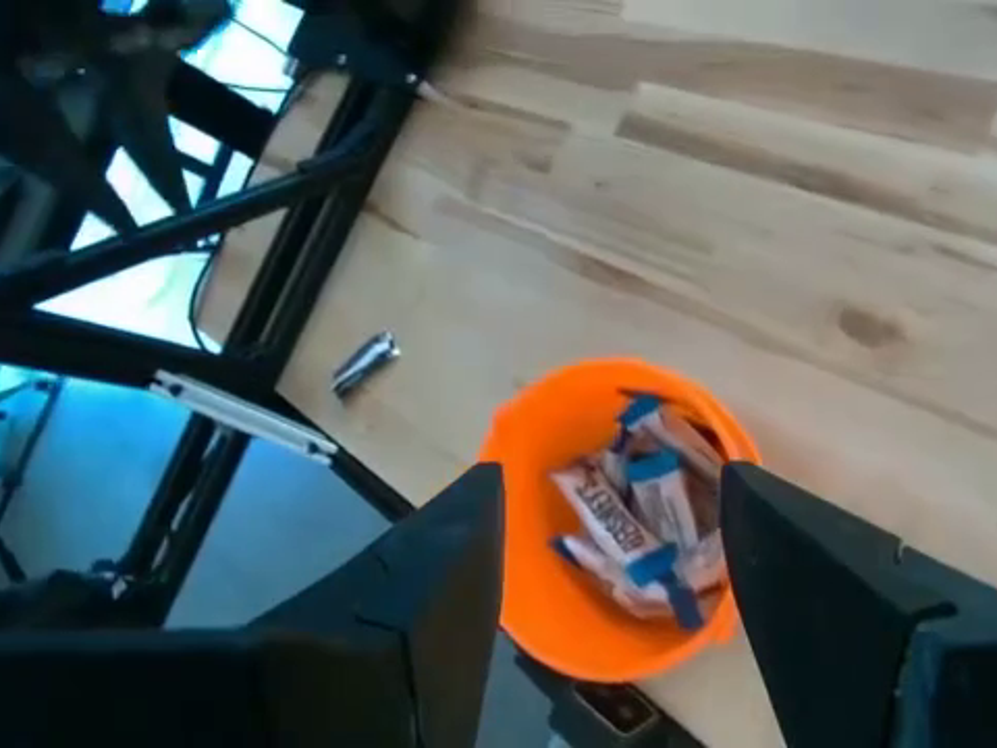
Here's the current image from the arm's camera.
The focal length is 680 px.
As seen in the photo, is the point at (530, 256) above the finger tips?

yes

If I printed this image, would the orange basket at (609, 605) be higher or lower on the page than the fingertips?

lower

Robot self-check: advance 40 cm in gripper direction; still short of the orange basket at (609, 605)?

no

